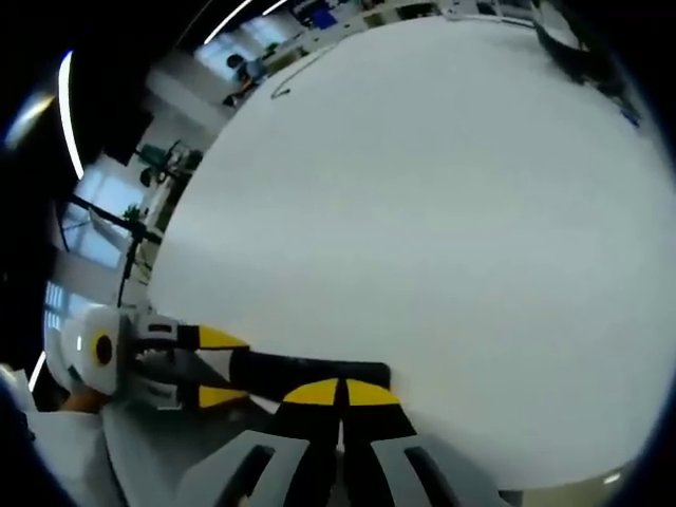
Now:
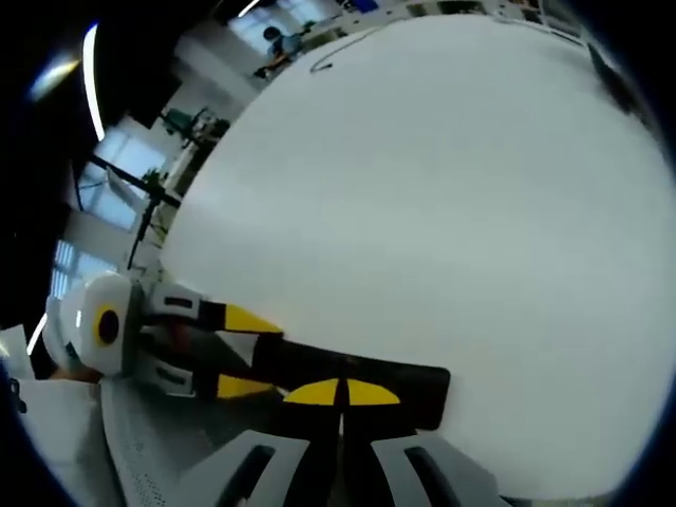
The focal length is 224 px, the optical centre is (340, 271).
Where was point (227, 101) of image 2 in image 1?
[199, 132]
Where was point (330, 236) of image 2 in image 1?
[290, 250]
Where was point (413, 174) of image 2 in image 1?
[359, 182]
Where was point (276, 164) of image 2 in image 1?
[243, 191]
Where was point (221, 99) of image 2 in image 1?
[192, 131]
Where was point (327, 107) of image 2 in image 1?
[286, 130]
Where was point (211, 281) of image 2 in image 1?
[195, 307]
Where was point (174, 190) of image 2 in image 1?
[155, 227]
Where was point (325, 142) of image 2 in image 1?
[284, 164]
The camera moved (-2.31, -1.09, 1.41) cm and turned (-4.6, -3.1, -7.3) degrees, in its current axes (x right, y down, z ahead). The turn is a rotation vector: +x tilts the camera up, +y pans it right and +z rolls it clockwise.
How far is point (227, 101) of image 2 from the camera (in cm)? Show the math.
Match in image 1: (199, 132)
Lens distortion: too large to triangulate
Estimated depth: about 230.4 cm
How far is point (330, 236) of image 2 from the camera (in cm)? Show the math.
Match in image 1: (290, 250)
Lens distortion: small
Corrected for the turn = (290, 250) rotated by (4.6, 3.1, 7.3) degrees = (306, 227)
Shift in x = 306 - 330 = -24 px
Pixels from centre = 306 - 340 = -34 px
Depth = (focal length * move right - pixels from centre * move ahead) / shift = (224 * (-2.31) - (-34) * 1.41) / (-24) = (-517.44 - (-47.94)) / (-24) = -469.5 / (-24) = 19.6 cm
